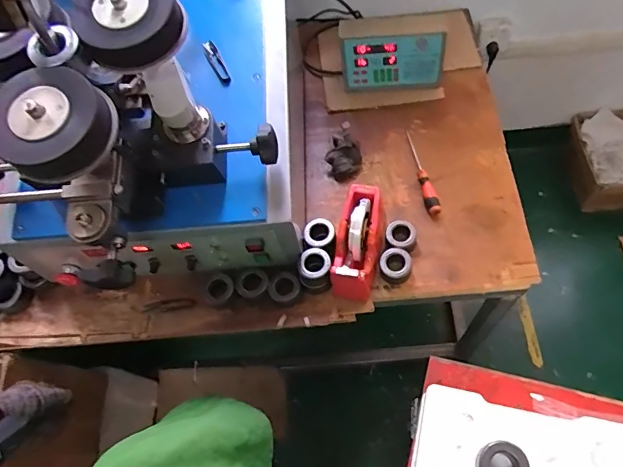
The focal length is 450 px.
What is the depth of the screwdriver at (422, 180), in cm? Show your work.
Opposite edges: (408, 132), (436, 216)
Actual span across the line of sight ≈ 19.0 cm
Apparent span = √((436 - 408)² + (216 - 132)²) = 89 px
Distance from the camera = focal length · actual span / apparent span = 450 · 19.0 / 89 = 96.1 cm
